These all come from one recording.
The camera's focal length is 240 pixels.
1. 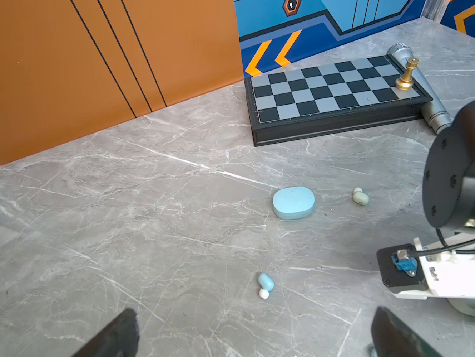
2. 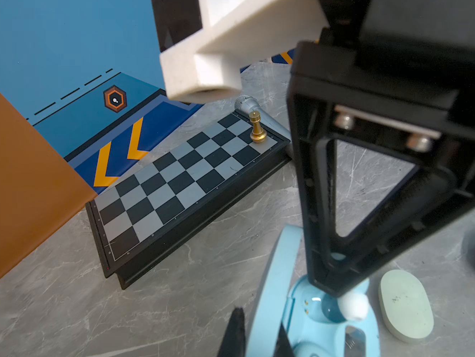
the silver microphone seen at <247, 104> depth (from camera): 48.5cm
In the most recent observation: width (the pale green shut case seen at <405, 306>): 4.5cm
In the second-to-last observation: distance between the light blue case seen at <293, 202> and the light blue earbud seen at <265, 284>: 10.9cm
